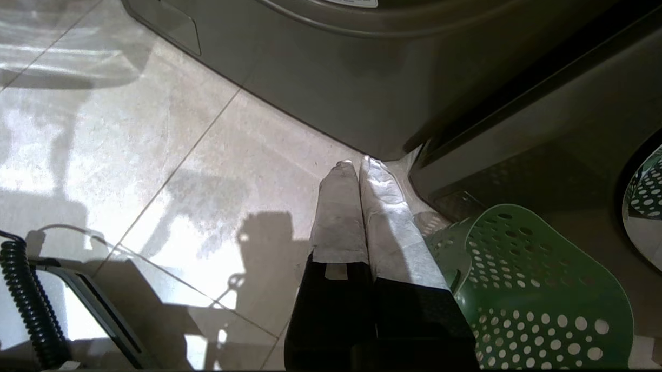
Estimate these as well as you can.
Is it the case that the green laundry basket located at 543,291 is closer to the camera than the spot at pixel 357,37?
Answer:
No.
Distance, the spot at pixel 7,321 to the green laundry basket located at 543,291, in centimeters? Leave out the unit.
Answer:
87.7
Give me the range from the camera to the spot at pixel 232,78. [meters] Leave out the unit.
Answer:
0.710
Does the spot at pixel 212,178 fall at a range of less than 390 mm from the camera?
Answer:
No.
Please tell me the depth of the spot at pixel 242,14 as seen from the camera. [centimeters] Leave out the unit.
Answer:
52.3
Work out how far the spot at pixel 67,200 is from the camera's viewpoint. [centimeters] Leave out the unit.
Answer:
61.6
